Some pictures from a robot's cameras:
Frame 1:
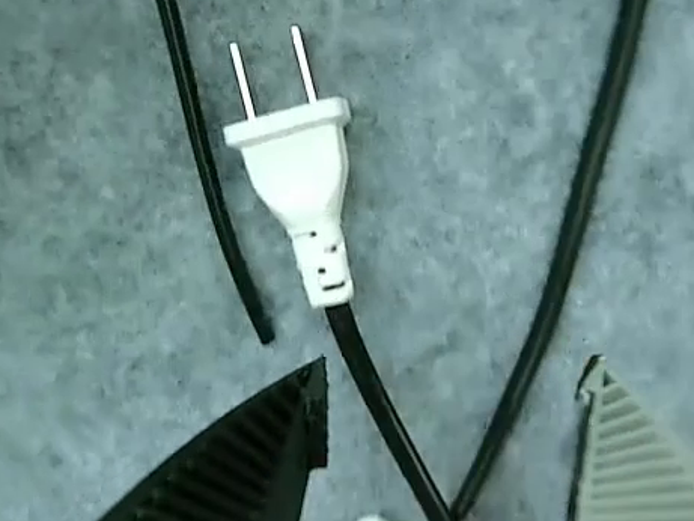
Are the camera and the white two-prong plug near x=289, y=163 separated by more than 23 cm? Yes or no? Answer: no
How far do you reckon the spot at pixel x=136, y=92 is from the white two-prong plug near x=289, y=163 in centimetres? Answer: 3.9 cm
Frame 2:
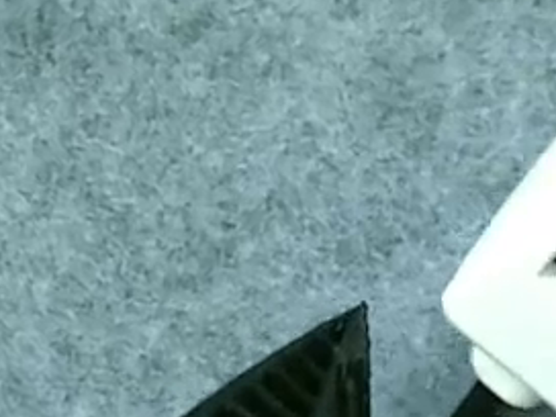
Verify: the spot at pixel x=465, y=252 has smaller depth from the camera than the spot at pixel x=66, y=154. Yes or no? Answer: yes
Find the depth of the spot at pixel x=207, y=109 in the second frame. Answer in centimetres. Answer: 13.1 cm
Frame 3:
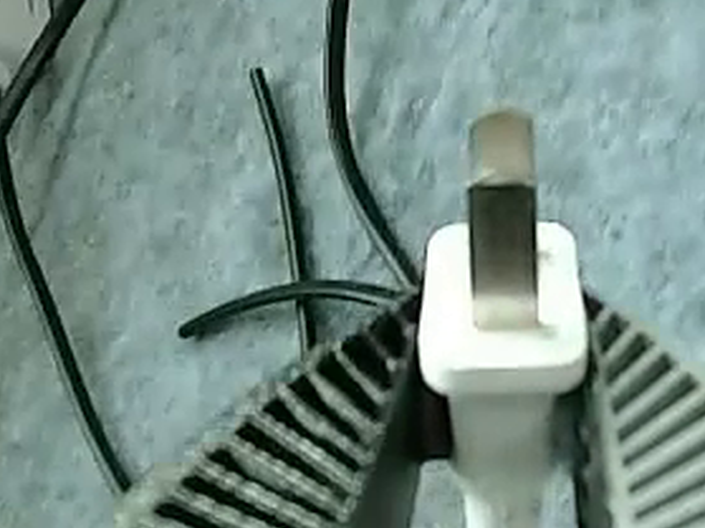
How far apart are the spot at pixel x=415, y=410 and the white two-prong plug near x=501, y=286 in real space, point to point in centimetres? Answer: 1.9 cm
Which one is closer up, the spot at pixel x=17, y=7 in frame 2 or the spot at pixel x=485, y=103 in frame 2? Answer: the spot at pixel x=485, y=103 in frame 2
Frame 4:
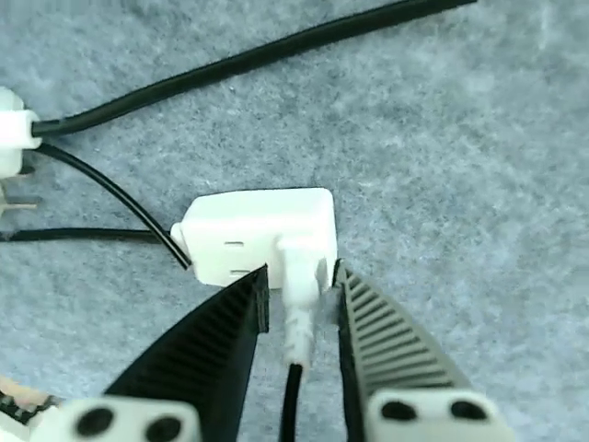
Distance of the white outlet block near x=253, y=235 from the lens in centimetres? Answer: 13.1 cm
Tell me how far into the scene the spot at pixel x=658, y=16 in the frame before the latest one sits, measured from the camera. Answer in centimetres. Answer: 21.5 cm
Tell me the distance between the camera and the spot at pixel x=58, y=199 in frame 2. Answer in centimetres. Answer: 15.0 cm
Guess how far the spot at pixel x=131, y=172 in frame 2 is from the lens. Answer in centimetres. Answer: 14.2 cm
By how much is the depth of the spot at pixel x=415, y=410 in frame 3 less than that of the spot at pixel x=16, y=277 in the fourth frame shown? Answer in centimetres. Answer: 6.5 cm
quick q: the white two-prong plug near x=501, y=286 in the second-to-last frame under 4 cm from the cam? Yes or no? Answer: no
